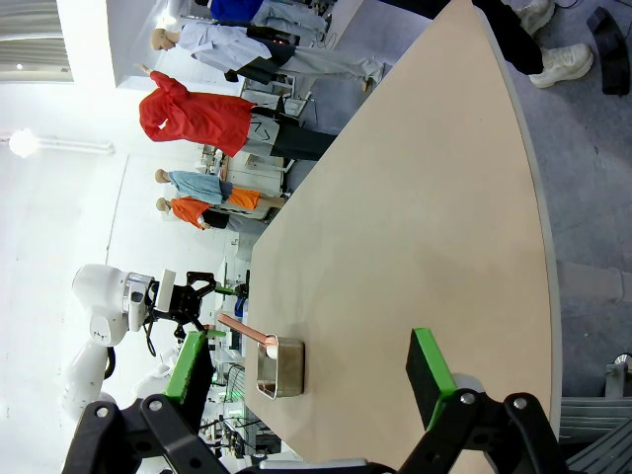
Question: Not the pixel distance, the real one: how far is point <207, 131> from point <617, 196> (m)? Round it.
Answer: 2.4 m.

Question: Not the pixel distance, the real one: how far is point <38, 109> from point <363, 403> (m)? Round it.
Answer: 5.7 m.

Question: Not the pixel distance, the real one: how far is point <68, 135> from point <470, 318> (m)? Round it.
Answer: 5.9 m.

Question: What depth would a depth sensor at the camera report for point <617, 196> (m)? Round it.
Answer: 0.8 m.

